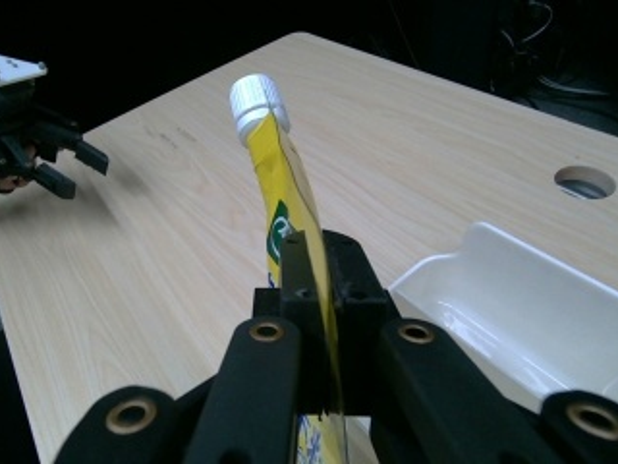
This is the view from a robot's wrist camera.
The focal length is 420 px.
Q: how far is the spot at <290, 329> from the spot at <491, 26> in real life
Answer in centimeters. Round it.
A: 152
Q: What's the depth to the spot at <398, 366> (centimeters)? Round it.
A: 6
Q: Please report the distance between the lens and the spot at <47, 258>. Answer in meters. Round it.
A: 0.44
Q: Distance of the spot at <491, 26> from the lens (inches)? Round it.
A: 52
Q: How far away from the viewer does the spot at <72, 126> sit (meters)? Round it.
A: 0.45
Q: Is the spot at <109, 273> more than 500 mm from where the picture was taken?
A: no
